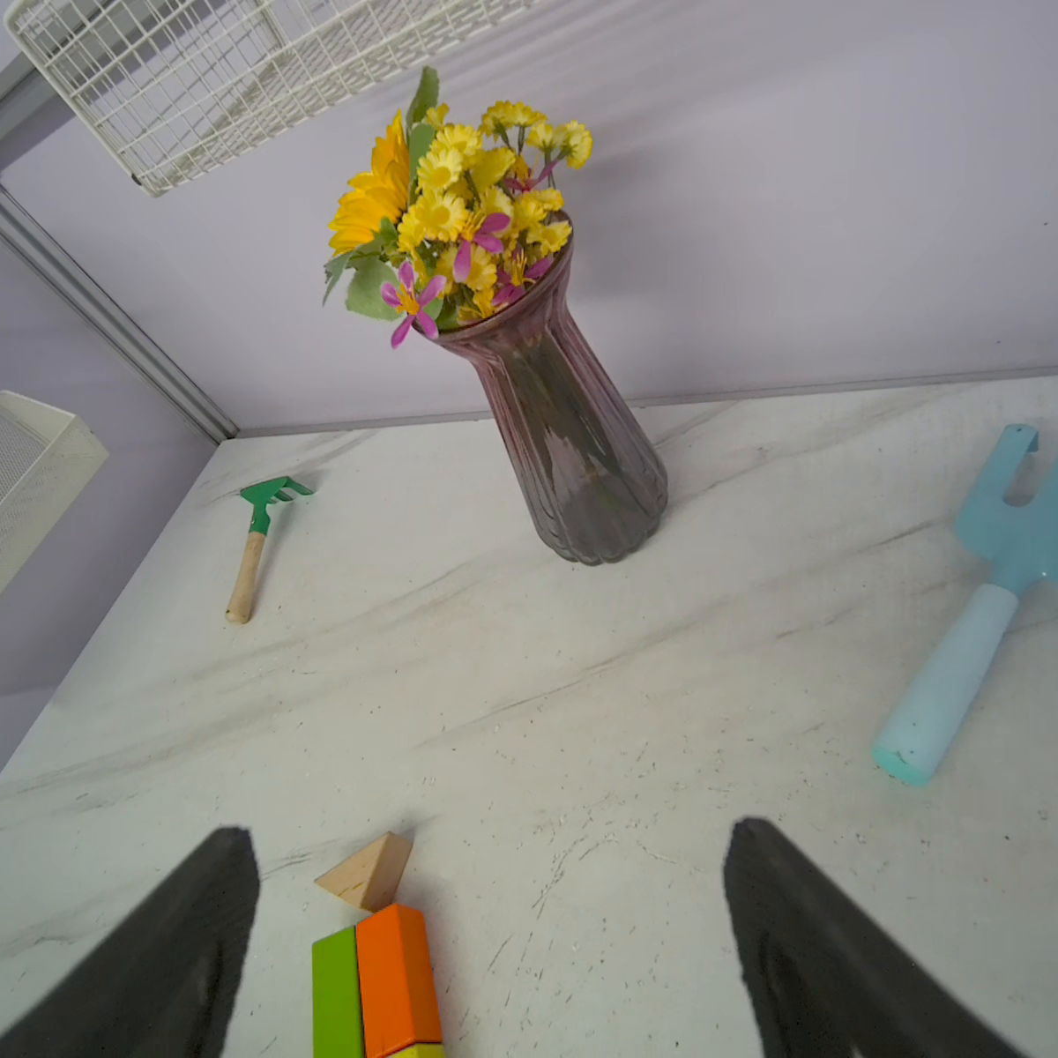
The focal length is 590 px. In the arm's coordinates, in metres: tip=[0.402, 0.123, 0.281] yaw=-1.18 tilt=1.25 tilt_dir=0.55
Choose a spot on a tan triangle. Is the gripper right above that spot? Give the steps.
Tan triangle: pixel (361, 879)
Going straight down, the gripper lands at: (732, 1027)
Offset right in the image: about -0.191 m
Offset up in the image: about 0.067 m
Image right, in the arm's axes = (cos(yaw), sin(yaw)) = (cos(-1.18), sin(-1.18)) = (0.381, -0.925)
Image up, in the arm's axes = (-sin(yaw), cos(yaw)) = (0.925, 0.381)
Move = offset right * image right + offset up * image up = -0.191 * (0.381, -0.925) + 0.067 * (0.925, 0.381) = (-0.011, 0.202) m
Target = tip + move = (0.402, 0.123) + (-0.011, 0.202) = (0.391, 0.325) m
Length of the move = sqrt((-0.011)^2 + 0.202^2) = 0.202 m
Lined up (within 0.02 m)? 0.202 >= 0.02, so no
